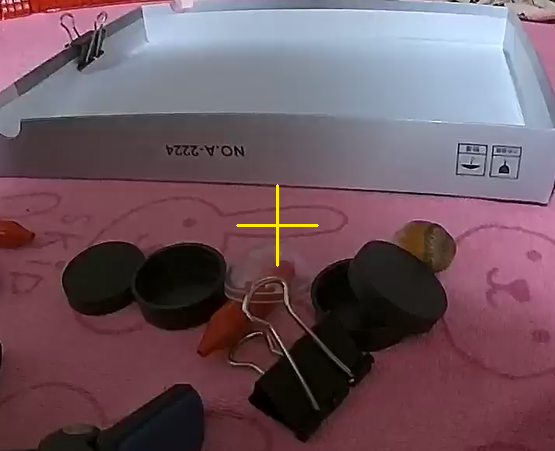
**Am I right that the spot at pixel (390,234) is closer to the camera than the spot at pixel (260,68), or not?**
yes

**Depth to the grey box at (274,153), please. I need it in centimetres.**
24.8 centimeters

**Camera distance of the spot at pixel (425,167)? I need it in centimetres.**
23.5 centimeters

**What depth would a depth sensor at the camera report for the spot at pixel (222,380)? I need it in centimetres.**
17.3 centimeters

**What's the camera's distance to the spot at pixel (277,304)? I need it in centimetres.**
19.4 centimeters

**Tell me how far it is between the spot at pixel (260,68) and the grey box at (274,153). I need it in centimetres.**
15.5 centimeters

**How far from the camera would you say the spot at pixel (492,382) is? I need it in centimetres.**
16.0 centimeters

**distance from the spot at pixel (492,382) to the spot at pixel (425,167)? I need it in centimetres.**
10.4 centimeters

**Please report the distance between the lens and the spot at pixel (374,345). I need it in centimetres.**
17.4 centimeters

